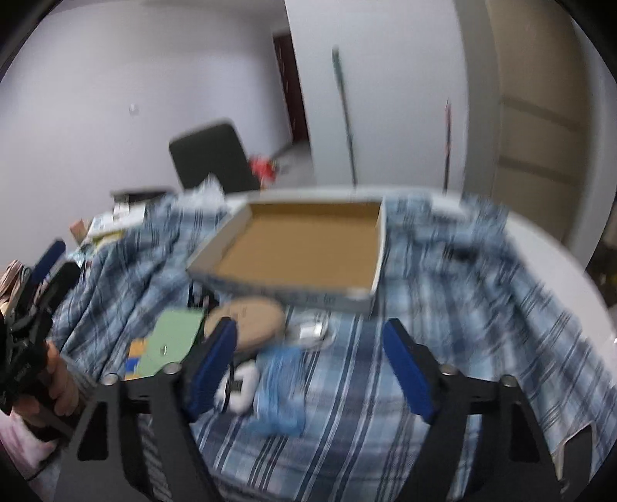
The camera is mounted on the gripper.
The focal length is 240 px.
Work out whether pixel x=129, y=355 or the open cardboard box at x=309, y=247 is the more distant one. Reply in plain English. The open cardboard box at x=309, y=247, I'd say.
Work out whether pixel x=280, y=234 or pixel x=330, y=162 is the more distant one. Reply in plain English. Pixel x=330, y=162, I'd say.
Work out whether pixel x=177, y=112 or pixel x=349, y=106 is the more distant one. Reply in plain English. Pixel x=177, y=112, I'd say.
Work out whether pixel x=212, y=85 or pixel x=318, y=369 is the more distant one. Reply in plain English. Pixel x=212, y=85, I'd say.
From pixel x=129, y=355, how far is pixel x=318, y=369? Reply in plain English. roughly 22.3 centimetres
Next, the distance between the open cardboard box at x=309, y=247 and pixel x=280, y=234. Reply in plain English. Approximately 6.1 centimetres.
